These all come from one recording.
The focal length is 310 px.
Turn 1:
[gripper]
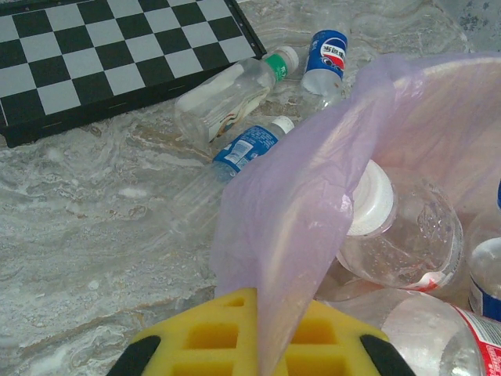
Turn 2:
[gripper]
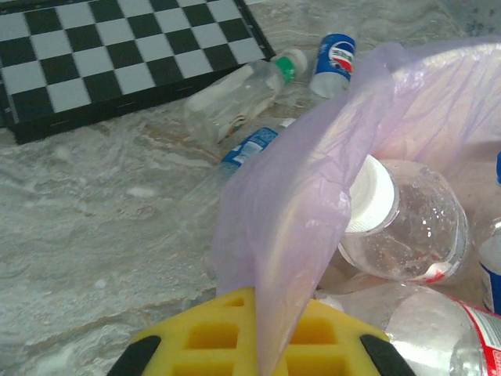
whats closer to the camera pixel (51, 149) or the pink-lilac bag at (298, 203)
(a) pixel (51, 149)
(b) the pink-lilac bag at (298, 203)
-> b
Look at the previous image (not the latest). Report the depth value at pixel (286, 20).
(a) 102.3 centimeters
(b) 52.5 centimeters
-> b
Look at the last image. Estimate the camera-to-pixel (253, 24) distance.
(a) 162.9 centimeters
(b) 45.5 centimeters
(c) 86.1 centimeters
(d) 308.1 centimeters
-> b
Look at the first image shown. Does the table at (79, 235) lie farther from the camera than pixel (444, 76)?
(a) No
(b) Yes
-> b
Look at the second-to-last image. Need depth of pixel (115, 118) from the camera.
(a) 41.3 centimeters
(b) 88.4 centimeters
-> a
